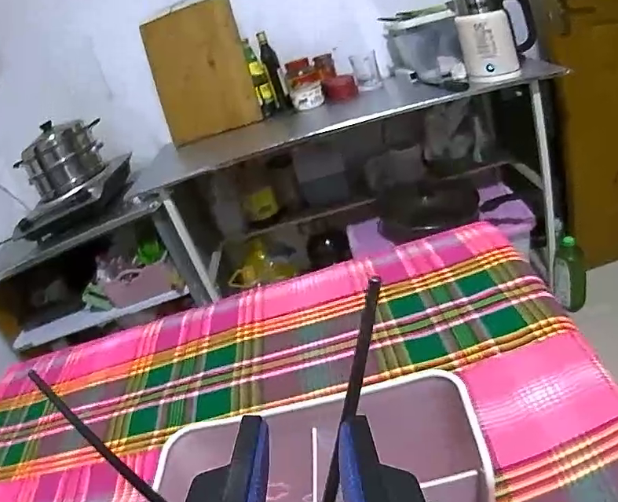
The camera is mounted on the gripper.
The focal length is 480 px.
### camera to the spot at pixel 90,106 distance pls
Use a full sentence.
The camera is separated from the spot at pixel 90,106 by 1.52 m.

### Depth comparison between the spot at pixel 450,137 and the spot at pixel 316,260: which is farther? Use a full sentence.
Looking at the spot at pixel 450,137 and the spot at pixel 316,260, the one further back is the spot at pixel 316,260.

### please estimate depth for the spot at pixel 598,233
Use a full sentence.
The camera is separated from the spot at pixel 598,233 by 1.40 m.

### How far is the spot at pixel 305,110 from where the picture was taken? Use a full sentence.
Measured from the camera, the spot at pixel 305,110 is 1.41 m away.

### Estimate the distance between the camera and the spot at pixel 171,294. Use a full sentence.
The spot at pixel 171,294 is at a depth of 1.32 m.

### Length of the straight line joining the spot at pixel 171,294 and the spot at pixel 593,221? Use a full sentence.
The straight-line distance between the spot at pixel 171,294 and the spot at pixel 593,221 is 1.33 m.

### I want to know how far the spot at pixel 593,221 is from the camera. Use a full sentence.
Relative to the camera, the spot at pixel 593,221 sits at a depth of 1.38 m.

